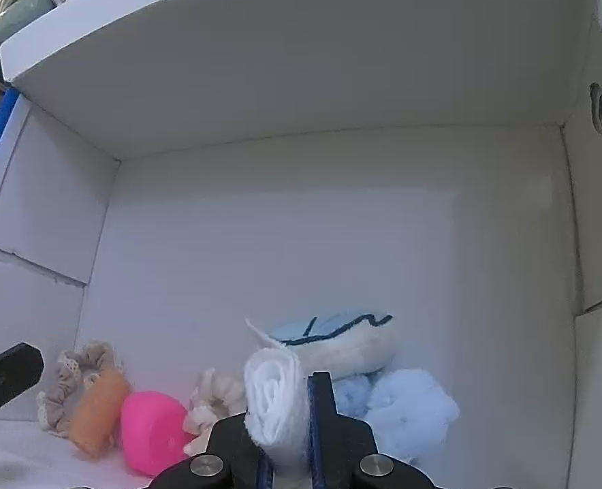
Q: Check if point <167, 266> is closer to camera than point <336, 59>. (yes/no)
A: No.
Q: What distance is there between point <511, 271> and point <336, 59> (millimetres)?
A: Roughly 135 mm.
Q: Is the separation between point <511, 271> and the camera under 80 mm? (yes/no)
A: No.
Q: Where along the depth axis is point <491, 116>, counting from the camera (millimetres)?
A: Roughly 210 mm.
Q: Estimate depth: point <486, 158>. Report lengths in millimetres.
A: Roughly 212 mm.
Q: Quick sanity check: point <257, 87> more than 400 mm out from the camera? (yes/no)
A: No.
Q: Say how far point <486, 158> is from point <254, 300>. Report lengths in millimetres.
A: Roughly 152 mm.
